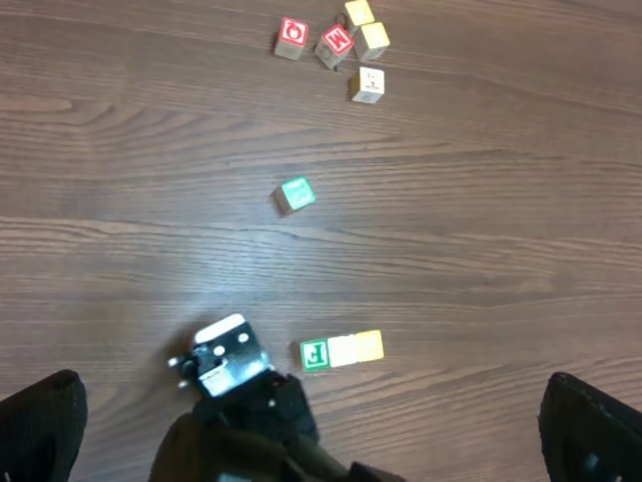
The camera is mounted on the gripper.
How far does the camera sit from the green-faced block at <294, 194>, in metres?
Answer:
About 0.461 m.
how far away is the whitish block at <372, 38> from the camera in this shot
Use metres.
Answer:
About 0.517 m.
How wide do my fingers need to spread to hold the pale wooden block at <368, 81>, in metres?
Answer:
About 0.039 m.
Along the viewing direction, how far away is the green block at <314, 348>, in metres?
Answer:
About 0.444 m.
